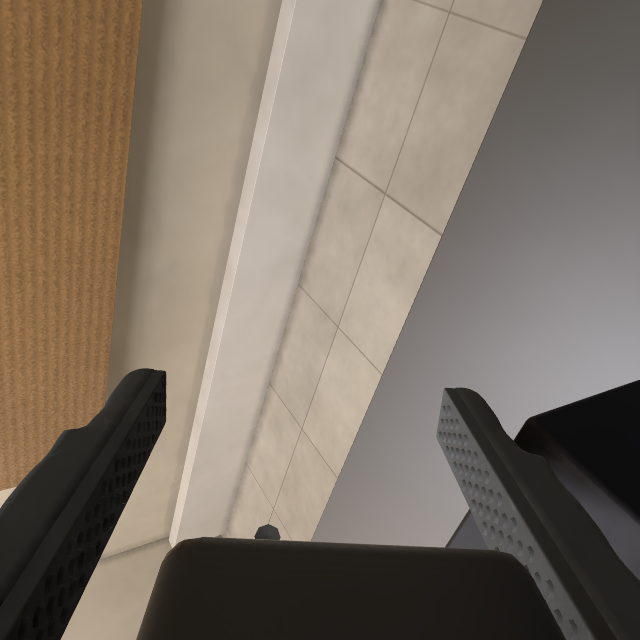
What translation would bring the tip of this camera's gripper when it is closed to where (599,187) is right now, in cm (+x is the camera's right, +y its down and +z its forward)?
(18.1, -10.9, 18.7)

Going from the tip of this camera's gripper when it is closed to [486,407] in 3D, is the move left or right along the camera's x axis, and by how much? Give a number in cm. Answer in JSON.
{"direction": "right", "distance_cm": 5.0}

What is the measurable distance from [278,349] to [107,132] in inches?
44.99

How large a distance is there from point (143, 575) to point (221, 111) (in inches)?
85.64

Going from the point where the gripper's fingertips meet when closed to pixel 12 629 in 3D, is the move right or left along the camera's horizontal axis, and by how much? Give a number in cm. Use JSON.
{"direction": "left", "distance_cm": 3.7}

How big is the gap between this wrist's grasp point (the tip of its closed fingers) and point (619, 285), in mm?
269

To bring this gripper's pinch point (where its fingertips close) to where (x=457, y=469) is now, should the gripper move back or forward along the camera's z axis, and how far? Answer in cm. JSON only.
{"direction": "back", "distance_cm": 2.1}

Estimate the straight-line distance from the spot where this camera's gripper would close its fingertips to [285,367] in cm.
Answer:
211.2

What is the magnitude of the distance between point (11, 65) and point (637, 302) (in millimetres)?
1310

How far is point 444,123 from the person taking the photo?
4.863 feet

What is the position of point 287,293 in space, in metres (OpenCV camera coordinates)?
(-0.123, -0.101, 2.129)

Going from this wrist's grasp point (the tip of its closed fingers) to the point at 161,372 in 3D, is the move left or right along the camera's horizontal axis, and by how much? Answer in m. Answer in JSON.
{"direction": "left", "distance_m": 0.041}

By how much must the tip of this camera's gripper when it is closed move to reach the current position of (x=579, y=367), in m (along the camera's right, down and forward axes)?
(0.179, 0.007, 0.211)

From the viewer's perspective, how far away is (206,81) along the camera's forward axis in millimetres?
1613

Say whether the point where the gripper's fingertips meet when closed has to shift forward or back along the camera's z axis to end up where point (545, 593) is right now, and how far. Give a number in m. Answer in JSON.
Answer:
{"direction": "back", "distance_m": 0.072}

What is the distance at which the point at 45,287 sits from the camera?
1.53 metres

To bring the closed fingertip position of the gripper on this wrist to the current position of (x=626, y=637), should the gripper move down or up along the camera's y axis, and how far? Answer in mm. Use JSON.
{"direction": "down", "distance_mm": 21}

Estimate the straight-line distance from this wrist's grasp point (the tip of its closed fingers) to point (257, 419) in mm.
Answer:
2387

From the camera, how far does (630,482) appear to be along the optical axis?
0.444ft

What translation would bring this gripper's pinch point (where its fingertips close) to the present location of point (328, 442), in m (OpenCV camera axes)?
(0.036, 0.428, 1.909)
